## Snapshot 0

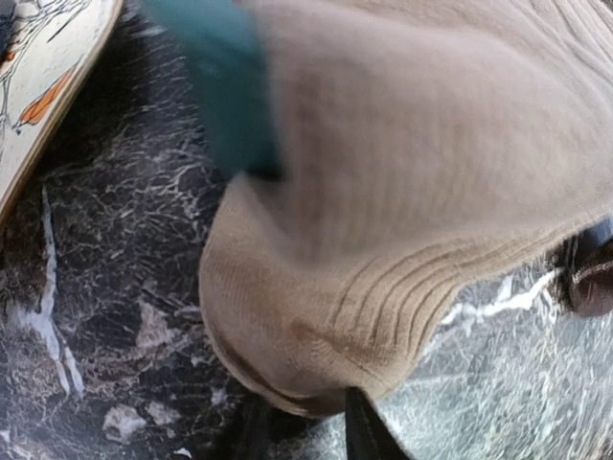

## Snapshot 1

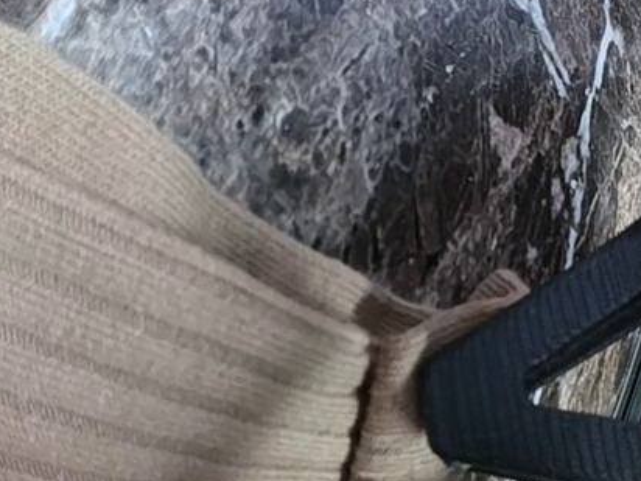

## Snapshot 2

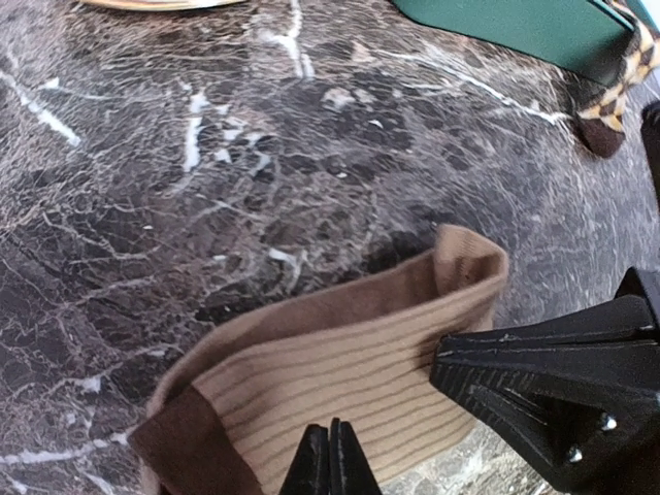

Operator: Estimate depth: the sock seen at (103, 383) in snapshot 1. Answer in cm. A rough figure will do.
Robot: 6
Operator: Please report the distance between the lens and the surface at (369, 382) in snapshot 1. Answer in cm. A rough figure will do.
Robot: 9
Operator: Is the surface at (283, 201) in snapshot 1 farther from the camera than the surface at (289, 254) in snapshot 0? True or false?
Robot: False.
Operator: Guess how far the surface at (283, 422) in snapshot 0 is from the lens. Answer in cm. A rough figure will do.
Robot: 7
